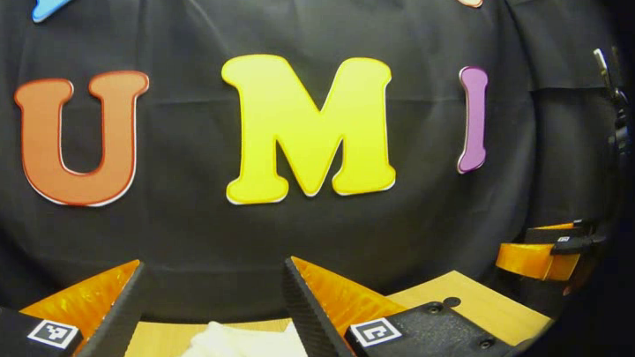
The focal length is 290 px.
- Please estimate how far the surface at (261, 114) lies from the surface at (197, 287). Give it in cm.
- Straight line: 34.5 cm.
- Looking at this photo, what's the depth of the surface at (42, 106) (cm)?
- Depth: 26.8 cm.
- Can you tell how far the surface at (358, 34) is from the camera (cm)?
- Approximately 41.9 cm.
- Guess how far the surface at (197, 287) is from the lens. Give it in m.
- I'd estimate 0.422 m.
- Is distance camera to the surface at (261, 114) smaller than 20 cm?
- nope
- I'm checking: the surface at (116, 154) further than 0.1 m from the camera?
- yep
